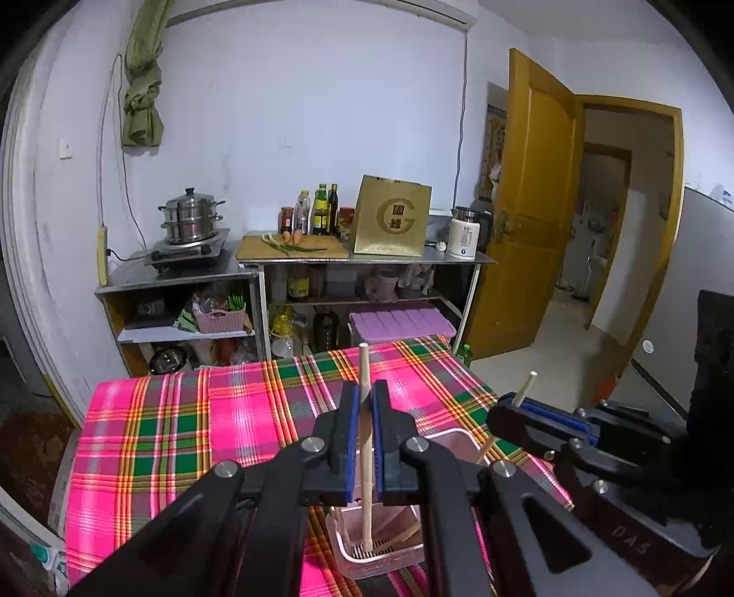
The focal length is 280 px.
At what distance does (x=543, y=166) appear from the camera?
3.953 ft

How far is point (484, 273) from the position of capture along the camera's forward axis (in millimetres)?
1407

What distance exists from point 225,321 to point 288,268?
0.439 metres

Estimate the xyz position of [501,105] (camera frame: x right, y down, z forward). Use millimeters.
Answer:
(904, -1375, 1301)

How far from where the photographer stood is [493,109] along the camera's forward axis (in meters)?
1.311

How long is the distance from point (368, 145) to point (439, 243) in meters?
0.639

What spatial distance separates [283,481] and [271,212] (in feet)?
4.737

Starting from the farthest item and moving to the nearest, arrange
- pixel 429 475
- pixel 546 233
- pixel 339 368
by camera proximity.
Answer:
pixel 546 233, pixel 339 368, pixel 429 475

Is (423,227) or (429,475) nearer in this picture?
(429,475)

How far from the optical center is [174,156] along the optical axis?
1.003m

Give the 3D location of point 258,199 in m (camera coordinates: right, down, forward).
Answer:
(-0.527, -0.580, 1.264)

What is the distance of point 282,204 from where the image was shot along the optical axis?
131.4 cm

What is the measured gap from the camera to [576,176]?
131.8cm

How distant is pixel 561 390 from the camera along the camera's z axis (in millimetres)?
1516

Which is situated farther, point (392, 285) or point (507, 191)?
point (392, 285)

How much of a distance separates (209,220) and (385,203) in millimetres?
725

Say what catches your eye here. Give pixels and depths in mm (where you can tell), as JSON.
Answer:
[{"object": "pink plaid cloth", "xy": [184, 432], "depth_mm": 350}, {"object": "pink utensil holder", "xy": [408, 558]}, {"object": "pale wooden chopstick", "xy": [366, 478]}, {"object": "steamer pot", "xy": [191, 216], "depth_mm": 927}, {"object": "kettle", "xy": [464, 232], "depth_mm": 1189}, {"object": "yellow door", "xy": [528, 221], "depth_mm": 1354}]

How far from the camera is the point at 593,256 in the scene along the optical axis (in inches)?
114.12
